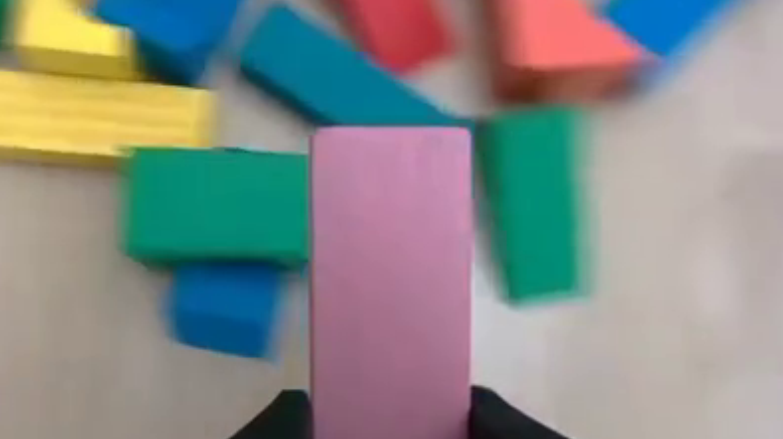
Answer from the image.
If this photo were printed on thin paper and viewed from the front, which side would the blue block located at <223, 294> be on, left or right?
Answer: left
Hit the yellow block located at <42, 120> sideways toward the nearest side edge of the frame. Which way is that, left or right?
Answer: left
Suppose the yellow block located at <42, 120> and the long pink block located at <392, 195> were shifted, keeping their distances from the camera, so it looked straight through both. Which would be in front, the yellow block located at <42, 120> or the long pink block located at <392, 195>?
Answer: the long pink block
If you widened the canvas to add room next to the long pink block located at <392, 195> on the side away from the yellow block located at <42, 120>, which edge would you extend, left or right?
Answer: right
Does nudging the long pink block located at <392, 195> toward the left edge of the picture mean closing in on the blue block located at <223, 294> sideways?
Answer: yes
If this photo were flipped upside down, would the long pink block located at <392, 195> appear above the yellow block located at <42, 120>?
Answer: yes
